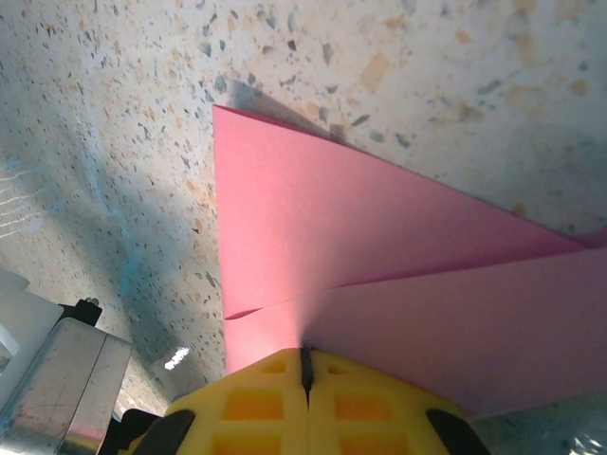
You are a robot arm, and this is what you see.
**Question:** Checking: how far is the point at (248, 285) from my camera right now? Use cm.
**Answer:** Maybe 9.6 cm.

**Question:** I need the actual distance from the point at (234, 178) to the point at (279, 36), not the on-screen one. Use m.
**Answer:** Estimated: 0.031 m.

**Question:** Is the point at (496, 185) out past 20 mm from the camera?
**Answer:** Yes.

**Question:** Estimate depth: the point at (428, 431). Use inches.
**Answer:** 2.2 in, roughly.

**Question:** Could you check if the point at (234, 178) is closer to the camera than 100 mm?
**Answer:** Yes.

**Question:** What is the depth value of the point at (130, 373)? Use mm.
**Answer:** About 232 mm from the camera.

